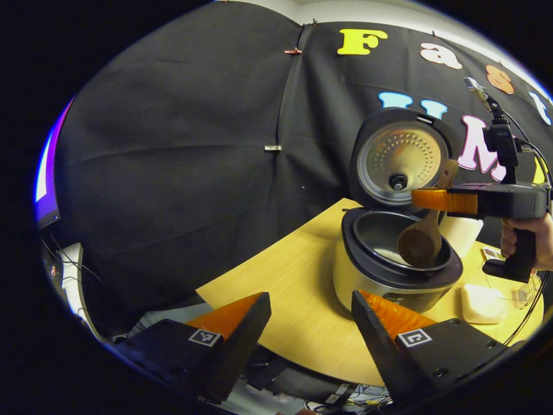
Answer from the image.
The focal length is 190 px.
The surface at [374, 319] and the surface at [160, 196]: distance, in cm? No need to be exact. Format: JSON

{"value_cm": 73}

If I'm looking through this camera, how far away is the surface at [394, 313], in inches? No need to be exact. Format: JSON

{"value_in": 3}

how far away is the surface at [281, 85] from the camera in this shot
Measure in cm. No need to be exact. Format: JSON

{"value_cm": 80}

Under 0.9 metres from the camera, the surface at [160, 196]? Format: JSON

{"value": true}

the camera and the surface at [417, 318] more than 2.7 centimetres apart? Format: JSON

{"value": true}

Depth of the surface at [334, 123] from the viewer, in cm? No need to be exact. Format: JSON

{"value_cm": 81}

